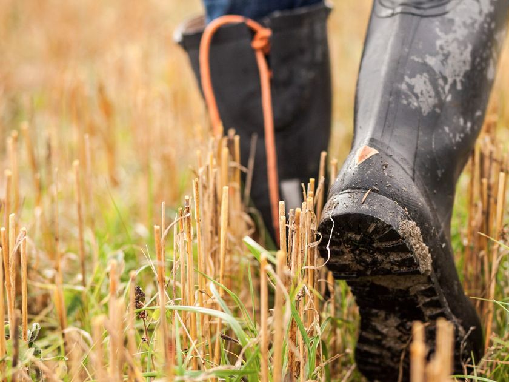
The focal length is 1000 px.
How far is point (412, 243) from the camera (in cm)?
70.9
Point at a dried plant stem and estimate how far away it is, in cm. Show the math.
Pixel: (495, 258)
Endpoints: (486, 347), (502, 172)
Size in the image = √((502 - 486)² + (347 - 172)²) = 176 px
Actual size ≈ 14.5 cm
Distance from the camera = focal length × actual size / size in the image = 1000 × 14.5 / 176 = 82.4 cm
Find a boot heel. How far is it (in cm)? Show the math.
Pixel: (371, 237)
Endpoints: (322, 219), (431, 261)
Size in the image = √((431 - 322)² + (261 - 219)²) = 117 px
Actual size ≈ 8.2 cm
Distance from the camera = focal length × actual size / size in the image = 1000 × 8.2 / 117 = 70.1 cm
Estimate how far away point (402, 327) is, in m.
0.77
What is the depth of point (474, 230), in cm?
87.2
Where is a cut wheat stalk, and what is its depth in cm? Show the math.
Pixel: (222, 262)
Endpoints: (217, 363), (226, 185)
Size in the image = √((226 - 217)² + (363 - 185)²) = 178 px
Actual size ≈ 13.3 cm
Distance from the camera = focal length × actual size / size in the image = 1000 × 13.3 / 178 = 74.7 cm
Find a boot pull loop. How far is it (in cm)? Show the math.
Pixel: (265, 93)
Endpoints: (225, 14), (277, 235)
Size in the image = √((277 - 225)² + (235 - 14)²) = 227 px
Actual size ≈ 21.6 cm
Distance from the camera = focal length × actual size / size in the image = 1000 × 21.6 / 227 = 95.2 cm
